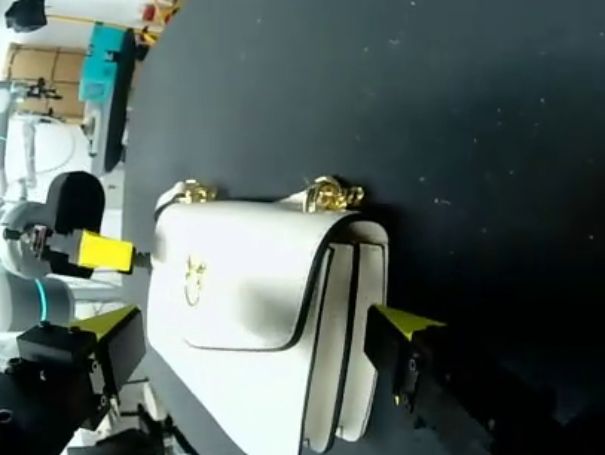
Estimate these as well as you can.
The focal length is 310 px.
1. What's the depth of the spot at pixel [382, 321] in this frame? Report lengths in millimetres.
102
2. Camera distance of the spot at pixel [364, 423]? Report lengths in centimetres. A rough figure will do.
15
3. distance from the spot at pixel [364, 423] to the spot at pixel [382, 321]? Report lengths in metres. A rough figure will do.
0.09
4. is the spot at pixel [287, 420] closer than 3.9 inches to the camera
no
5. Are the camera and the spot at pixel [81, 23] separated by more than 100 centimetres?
yes
